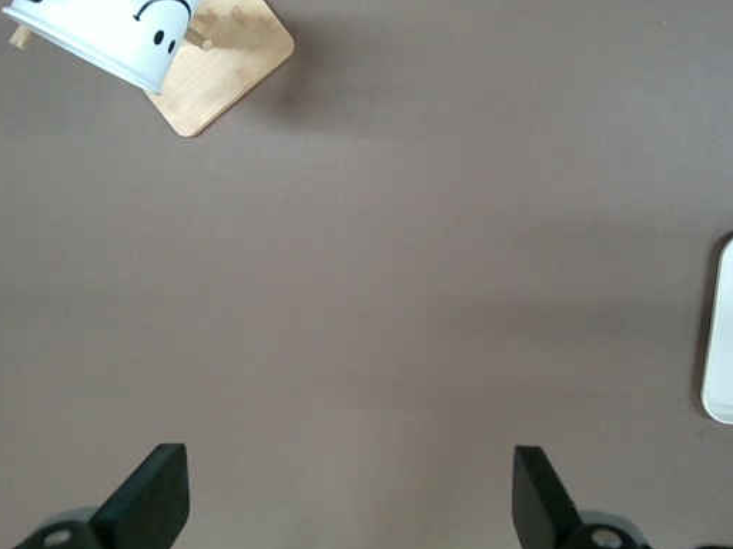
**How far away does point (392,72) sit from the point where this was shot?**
About 580mm from the camera.

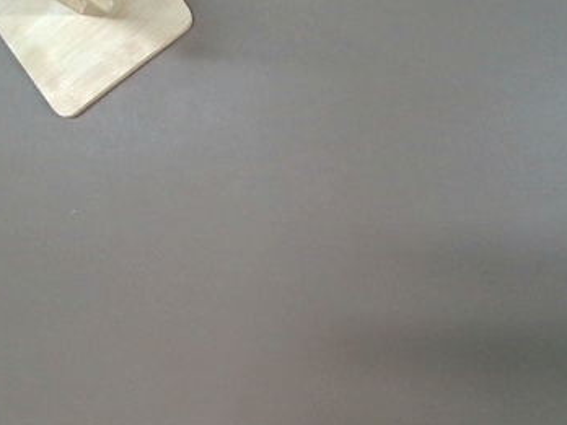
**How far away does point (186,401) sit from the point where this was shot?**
About 637mm from the camera.

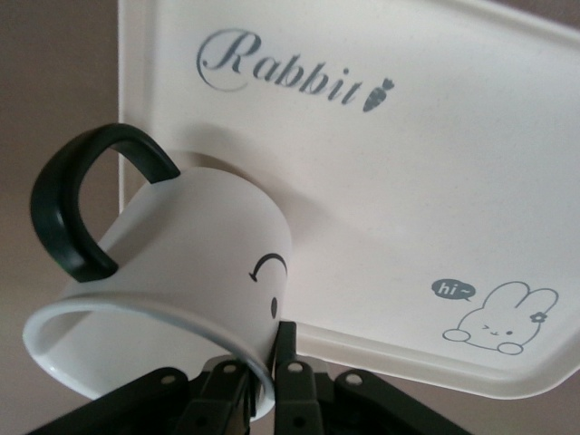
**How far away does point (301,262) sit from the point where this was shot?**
About 212mm from the camera.

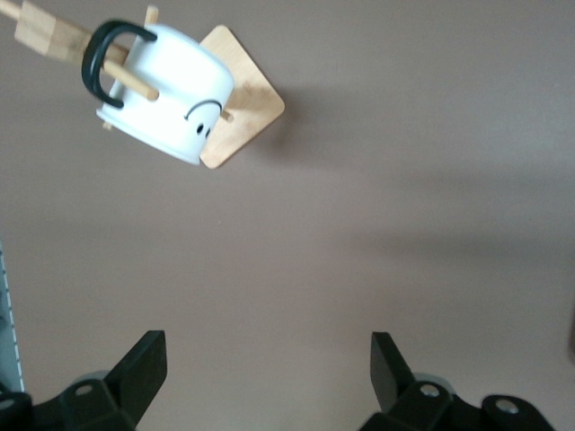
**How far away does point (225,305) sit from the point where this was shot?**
About 623mm from the camera.

